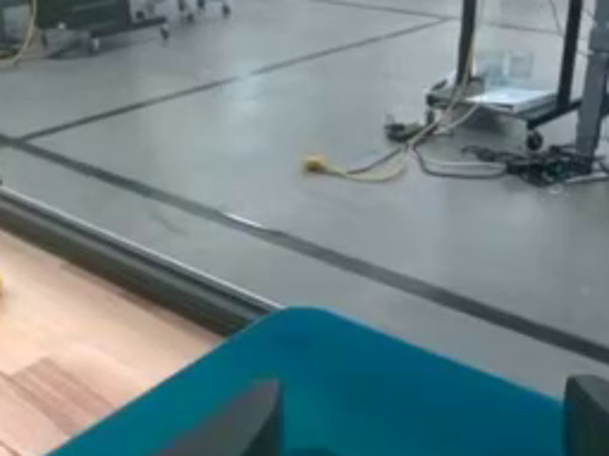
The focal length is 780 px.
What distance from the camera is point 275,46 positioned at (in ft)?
12.678

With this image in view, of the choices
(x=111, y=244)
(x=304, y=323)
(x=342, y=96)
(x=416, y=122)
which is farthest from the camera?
(x=342, y=96)

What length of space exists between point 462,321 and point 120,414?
1.441 m

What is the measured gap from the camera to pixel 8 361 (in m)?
0.404

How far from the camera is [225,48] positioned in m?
3.827

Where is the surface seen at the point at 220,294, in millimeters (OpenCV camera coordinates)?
(-45, 37, 429)

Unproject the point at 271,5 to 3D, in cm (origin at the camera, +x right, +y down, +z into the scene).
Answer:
(-18.5, -128.1, 463.0)

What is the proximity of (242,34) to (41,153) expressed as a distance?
176.5 cm

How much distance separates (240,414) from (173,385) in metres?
0.207

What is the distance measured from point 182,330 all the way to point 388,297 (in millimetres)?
1350

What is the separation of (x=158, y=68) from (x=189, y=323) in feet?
10.539

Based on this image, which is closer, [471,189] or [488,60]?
[471,189]

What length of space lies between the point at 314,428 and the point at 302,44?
3698mm

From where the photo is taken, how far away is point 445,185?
7.678 ft

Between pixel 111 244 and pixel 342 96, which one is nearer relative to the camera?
pixel 111 244

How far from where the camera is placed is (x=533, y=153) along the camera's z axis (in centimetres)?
250.8

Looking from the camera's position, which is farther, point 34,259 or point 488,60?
point 488,60

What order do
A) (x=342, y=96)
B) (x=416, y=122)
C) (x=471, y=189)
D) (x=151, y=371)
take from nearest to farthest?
(x=151, y=371)
(x=471, y=189)
(x=416, y=122)
(x=342, y=96)

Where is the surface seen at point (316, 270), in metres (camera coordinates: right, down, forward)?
(0.031, 0.103, 1.858)

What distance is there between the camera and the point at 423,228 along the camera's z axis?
6.818ft

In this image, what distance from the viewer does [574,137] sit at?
2606mm

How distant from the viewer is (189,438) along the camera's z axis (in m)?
0.085

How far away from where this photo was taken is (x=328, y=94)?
319.2 centimetres
